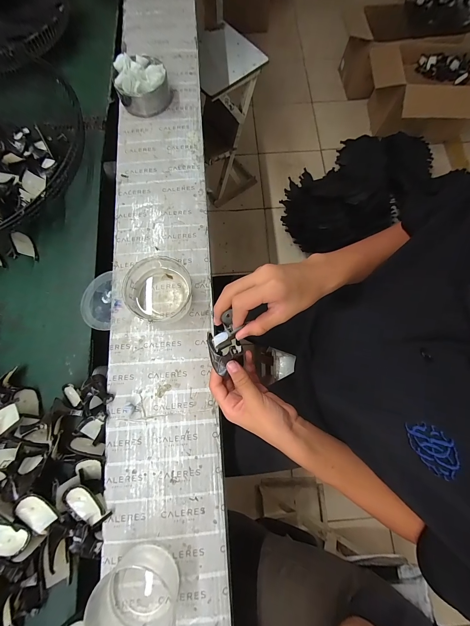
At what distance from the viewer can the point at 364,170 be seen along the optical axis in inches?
60.91

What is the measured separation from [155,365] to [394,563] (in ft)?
2.392

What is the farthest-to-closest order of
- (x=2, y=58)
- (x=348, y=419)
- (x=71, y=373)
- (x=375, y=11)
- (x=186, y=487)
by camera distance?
(x=375, y=11) > (x=2, y=58) > (x=71, y=373) > (x=186, y=487) > (x=348, y=419)

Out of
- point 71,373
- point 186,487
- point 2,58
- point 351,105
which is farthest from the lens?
point 351,105

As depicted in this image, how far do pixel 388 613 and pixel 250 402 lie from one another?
49.1cm

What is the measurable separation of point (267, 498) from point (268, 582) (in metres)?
0.728

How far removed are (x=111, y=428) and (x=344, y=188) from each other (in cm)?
169.9

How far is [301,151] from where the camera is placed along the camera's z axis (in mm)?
1649

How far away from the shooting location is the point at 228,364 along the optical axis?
1.128 ft

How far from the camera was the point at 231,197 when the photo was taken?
155.5 centimetres

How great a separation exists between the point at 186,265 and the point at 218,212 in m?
1.115

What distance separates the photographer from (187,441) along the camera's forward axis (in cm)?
44.0

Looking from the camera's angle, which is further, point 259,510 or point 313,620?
point 259,510

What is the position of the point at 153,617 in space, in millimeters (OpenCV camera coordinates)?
(-121, 455, 382)

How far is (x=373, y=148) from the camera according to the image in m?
1.559

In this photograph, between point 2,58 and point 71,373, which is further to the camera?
point 2,58

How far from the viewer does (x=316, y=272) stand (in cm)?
31.2

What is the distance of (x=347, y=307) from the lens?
1.199 ft

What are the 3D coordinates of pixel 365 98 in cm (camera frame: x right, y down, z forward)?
(89.4, -147.1, 175.1)

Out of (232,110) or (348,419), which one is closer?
(348,419)

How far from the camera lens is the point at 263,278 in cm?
28.1

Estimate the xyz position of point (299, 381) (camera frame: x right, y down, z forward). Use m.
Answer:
(0.120, 0.126, 0.471)

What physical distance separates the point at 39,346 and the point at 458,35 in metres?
2.617
